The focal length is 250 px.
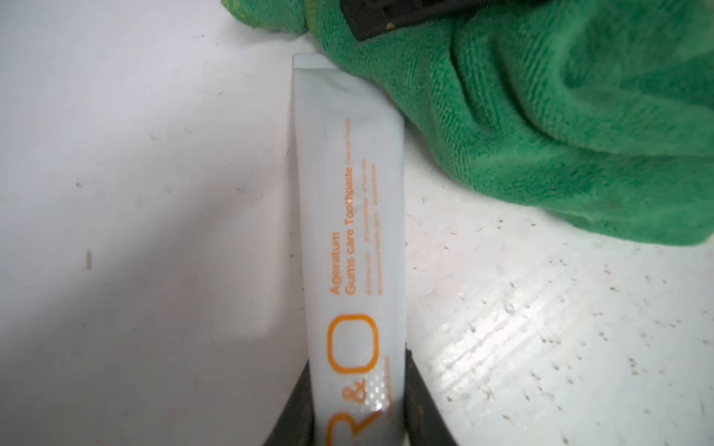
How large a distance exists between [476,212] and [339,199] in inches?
2.19

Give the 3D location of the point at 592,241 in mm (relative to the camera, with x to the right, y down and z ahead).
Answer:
(91, 8, 96)

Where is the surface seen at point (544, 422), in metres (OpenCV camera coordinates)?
(0.068, 0.069, 0.090)

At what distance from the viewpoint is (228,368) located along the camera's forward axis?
0.096m

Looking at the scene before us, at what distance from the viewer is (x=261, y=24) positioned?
0.103 meters

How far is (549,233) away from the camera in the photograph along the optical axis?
97mm

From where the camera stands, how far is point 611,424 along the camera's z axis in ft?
0.291

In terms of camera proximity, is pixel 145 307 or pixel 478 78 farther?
pixel 145 307

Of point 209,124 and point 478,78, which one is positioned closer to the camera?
point 478,78

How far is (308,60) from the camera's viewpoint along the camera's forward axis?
0.355 ft

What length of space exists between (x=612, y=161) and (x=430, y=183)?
0.053 m

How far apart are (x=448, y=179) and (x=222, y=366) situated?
112 mm

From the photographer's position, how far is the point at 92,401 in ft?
0.318

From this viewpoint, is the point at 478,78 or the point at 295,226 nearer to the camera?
the point at 478,78

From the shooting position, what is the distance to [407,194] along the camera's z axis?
10.1 cm

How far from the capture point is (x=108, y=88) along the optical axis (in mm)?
113

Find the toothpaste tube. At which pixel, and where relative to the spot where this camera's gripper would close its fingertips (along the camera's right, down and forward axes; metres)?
(348, 193), offset (-0.002, -0.059, -0.012)

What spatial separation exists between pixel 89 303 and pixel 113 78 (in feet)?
0.305
